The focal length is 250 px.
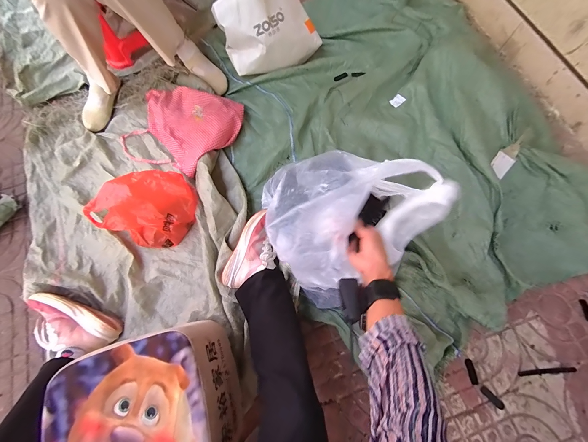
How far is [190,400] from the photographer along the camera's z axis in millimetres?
402

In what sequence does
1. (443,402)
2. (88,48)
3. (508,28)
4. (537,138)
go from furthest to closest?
1. (508,28)
2. (537,138)
3. (88,48)
4. (443,402)

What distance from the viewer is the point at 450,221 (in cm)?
69.0

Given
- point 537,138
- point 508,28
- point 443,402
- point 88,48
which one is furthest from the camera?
point 508,28

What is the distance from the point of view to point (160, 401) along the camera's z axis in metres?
0.409

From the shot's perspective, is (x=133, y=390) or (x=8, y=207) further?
(x=8, y=207)

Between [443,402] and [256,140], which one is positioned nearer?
[443,402]

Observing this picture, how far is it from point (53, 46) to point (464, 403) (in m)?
1.914

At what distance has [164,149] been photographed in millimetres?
860

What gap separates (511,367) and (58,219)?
1353 millimetres

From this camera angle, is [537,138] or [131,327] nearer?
[131,327]

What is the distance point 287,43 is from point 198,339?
3.042 ft

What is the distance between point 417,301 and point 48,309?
0.959 meters

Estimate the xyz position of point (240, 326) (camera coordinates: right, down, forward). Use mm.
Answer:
(-138, 271, 634)

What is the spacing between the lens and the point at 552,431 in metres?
0.597

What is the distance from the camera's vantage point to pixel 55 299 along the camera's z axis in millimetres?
624

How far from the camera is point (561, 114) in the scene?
2.749 ft

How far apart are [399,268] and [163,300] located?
2.186 feet

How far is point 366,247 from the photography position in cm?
45.7

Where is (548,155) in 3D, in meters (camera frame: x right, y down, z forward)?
(0.758, -0.194, 0.736)

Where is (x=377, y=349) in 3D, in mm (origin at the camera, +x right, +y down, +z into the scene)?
(112, 172, 332)

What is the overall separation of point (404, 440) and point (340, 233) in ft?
0.965

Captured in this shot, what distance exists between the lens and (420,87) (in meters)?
0.825
